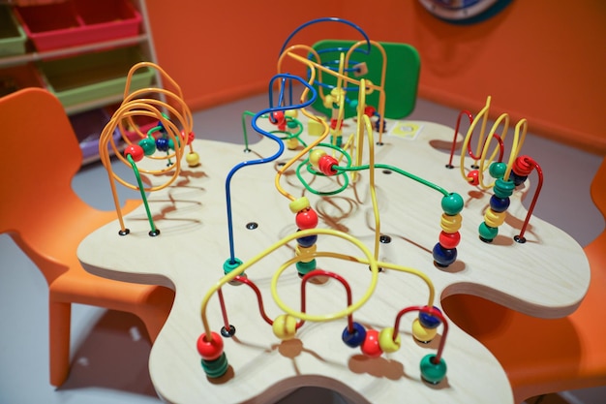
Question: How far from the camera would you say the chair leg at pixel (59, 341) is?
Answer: about 111.3 centimeters

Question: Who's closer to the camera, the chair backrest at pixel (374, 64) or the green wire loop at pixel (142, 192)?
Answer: the green wire loop

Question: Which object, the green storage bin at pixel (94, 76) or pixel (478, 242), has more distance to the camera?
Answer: the green storage bin at pixel (94, 76)

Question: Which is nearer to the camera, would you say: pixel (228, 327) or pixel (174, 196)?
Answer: pixel (228, 327)

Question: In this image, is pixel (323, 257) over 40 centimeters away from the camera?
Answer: yep

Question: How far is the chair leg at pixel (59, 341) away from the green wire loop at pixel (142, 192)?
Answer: about 43.8 centimeters

